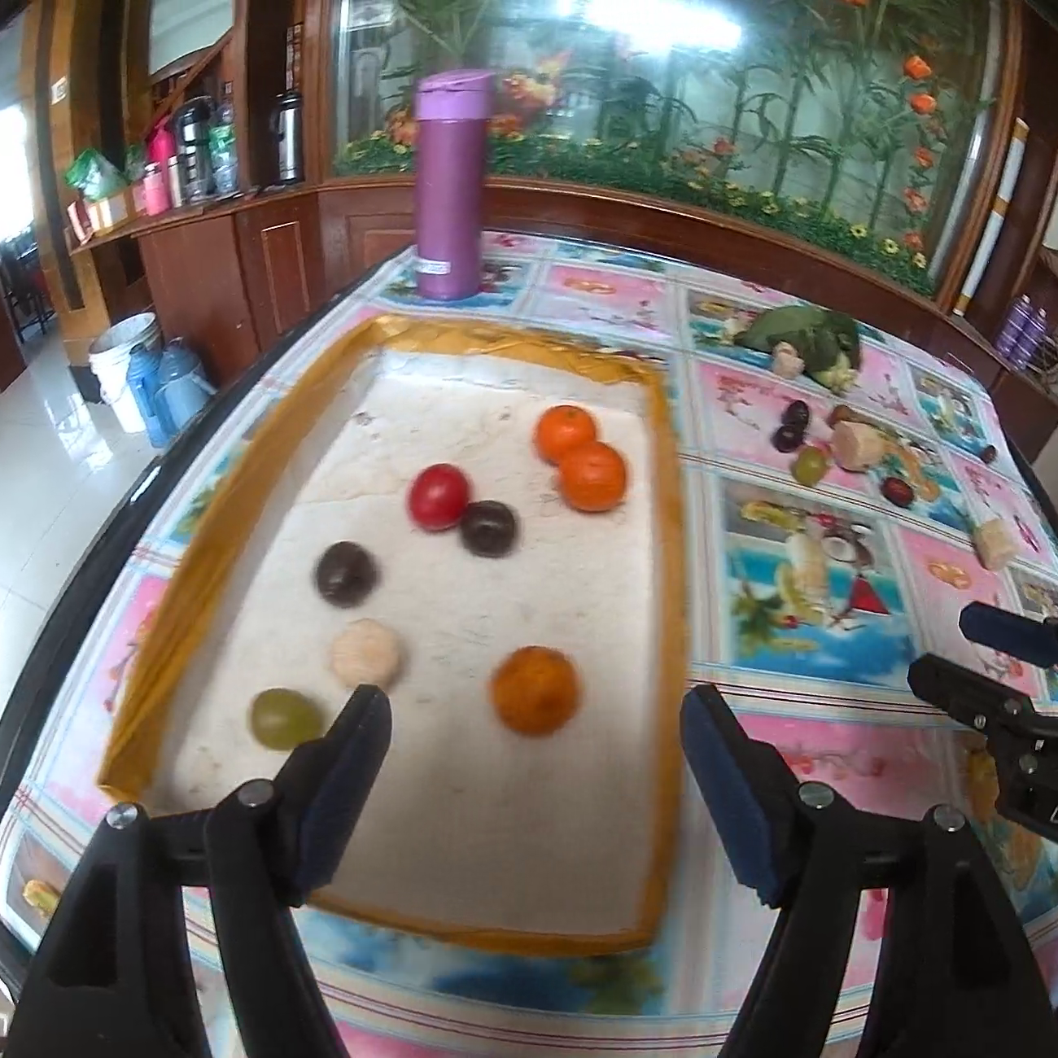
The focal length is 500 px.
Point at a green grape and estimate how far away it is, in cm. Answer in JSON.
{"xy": [285, 719], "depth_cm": 15.4}
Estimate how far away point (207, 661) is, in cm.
17.0
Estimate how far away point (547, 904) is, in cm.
14.0
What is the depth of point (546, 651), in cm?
17.4
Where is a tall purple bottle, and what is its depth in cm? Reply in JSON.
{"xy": [451, 188], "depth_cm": 32.6}
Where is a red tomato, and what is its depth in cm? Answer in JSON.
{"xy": [439, 494], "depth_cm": 21.9}
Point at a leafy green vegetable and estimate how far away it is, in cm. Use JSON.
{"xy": [810, 337], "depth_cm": 37.2}
